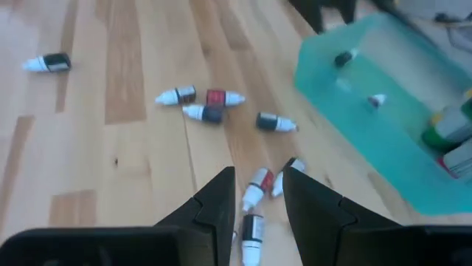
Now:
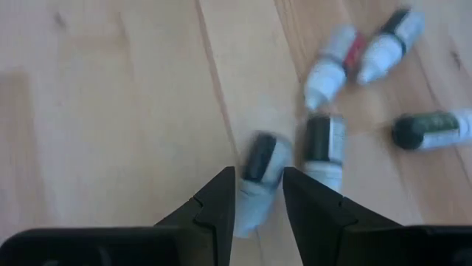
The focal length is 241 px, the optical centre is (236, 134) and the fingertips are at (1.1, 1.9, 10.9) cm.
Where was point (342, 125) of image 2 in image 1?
[261, 220]
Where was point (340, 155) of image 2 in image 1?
[260, 236]
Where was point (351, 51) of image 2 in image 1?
[264, 181]
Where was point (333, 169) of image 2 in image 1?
[256, 244]
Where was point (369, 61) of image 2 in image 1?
[275, 185]
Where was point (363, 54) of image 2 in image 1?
[273, 181]
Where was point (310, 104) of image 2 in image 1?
[245, 209]
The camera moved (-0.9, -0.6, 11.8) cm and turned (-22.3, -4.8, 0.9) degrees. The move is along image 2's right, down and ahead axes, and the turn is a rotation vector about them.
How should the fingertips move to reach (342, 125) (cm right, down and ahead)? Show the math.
In image 1: (261, 220)
Lens distortion: small
With the camera's turn undone = (261, 220) rotated by (22.3, 4.8, -0.9) degrees = (280, 123)
Shift in x = 280 - 342 = -62 px
Pixels from centre = 280 - 236 = 44 px
Depth = (focal length * move right - pixels from centre * move ahead) / shift = (241 * (-0.9) - 44 * 11.8) / (-62) = (-216.9 - 519.2) / (-62) = -736.1 / (-62) = 11.9 cm
Right of the camera = (x - centre x) * depth / focal length = (342 - 236) * 11.9 / 241 = 5.2 cm
Down from the camera = (y - centre y) * depth / focal length = (125 - 134) * 11.9 / 241 = -0.4 cm
Offset = (right, down, depth) - fingertips = (5.2, -0.4, 11.9) - (1.1, 1.9, 10.9) = (4.1, -2.3, 1.0) cm
Between the fingers? no
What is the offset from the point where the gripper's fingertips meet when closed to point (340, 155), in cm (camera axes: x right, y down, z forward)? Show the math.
In image 1: (260, 236)
Lens distortion: small
With the camera's turn undone = (260, 236) rotated by (22.3, 4.8, -0.9) degrees = (279, 137)
Shift in x = 279 - 340 = -61 px
Pixels from centre = 279 - 236 = 43 px
Depth = (focal length * move right - pixels from centre * move ahead) / shift = (241 * (-0.9) - 43 * 11.8) / (-61) = (-216.9 - 507.4) / (-61) = -724.3 / (-61) = 11.9 cm
Right of the camera = (x - centre x) * depth / focal length = (340 - 236) * 11.9 / 241 = 5.1 cm
Down from the camera = (y - centre y) * depth / focal length = (155 - 134) * 11.9 / 241 = 1.0 cm
Offset = (right, down, depth) - fingertips = (5.1, 1.0, 11.9) - (1.1, 1.9, 10.9) = (4.0, -0.9, 1.0) cm
Between the fingers? maybe
